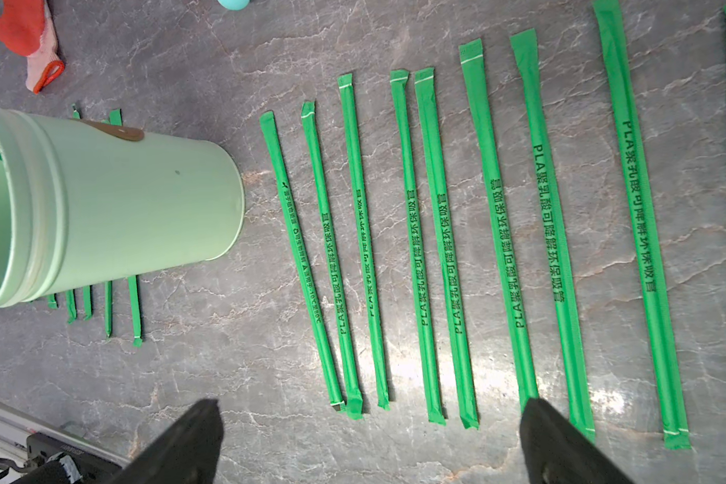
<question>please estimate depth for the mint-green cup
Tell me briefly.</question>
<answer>Maybe 0.203 m.</answer>
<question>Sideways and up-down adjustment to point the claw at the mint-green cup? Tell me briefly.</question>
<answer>0.161 m left and 0.004 m up to line up with the mint-green cup.</answer>
